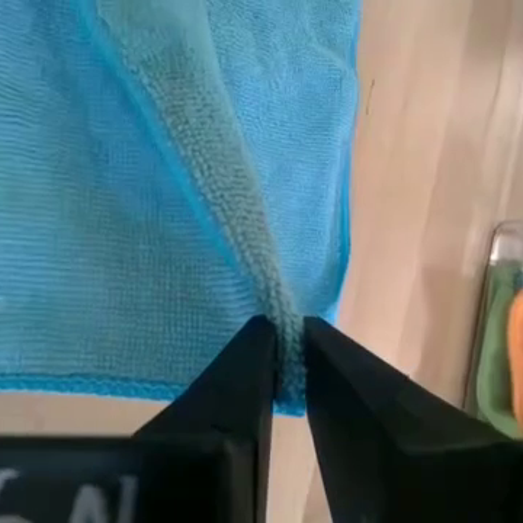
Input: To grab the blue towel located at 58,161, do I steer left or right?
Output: Left, no doubt.
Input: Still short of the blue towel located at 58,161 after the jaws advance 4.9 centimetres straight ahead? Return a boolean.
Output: true
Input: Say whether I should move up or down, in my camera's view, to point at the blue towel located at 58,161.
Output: Up in the wrist-cam view.
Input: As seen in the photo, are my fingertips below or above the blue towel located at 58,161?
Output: In the photo, the fingertips are below the blue towel located at 58,161.
